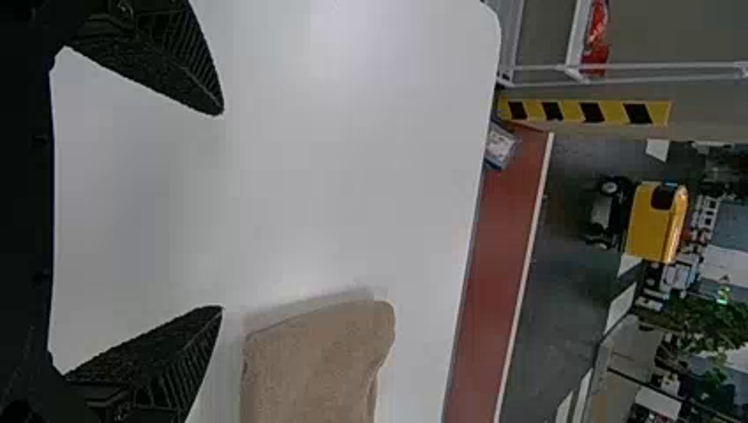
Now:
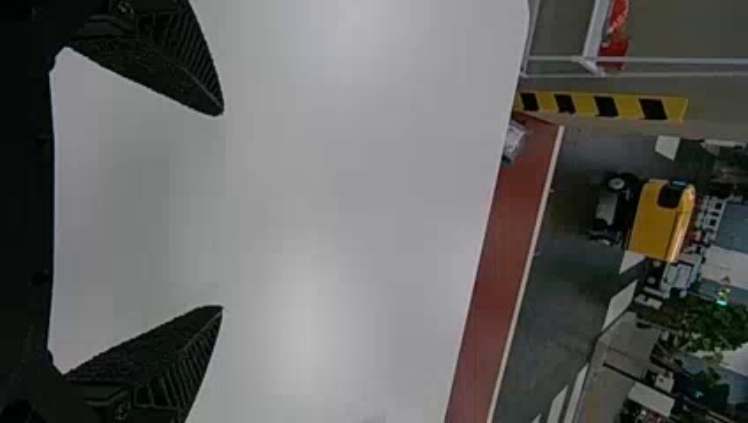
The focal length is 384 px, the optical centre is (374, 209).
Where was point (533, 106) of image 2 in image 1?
[521, 114]
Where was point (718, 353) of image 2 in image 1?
[722, 353]
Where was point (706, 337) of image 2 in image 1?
[709, 337]
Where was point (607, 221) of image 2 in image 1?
[603, 225]
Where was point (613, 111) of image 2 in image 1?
[598, 117]
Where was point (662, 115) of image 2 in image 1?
[647, 119]
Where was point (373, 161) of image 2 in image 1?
[349, 178]
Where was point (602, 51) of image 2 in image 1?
[584, 59]
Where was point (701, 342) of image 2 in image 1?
[704, 343]
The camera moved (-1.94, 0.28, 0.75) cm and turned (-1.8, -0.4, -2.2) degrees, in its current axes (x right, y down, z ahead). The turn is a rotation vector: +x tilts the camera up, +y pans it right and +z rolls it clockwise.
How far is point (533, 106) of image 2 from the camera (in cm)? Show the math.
Match in image 1: (521, 114)
Lens distortion: small
Corrected for the turn = (521, 114) rotated by (1.8, 0.4, 2.2) degrees = (529, 107)
Parallax in x = 529 - 533 = -4 px, too small to triangulate
Estimated depth ~ 204.2 cm
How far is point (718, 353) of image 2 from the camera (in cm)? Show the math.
Match in image 1: (722, 353)
Lens distortion: small
Corrected for the turn = (722, 353) rotated by (1.8, 0.4, 2.2) degrees = (717, 353)
Parallax in x = 717 - 718 = -1 px, too small to triangulate
Estimated depth ~ 651.7 cm
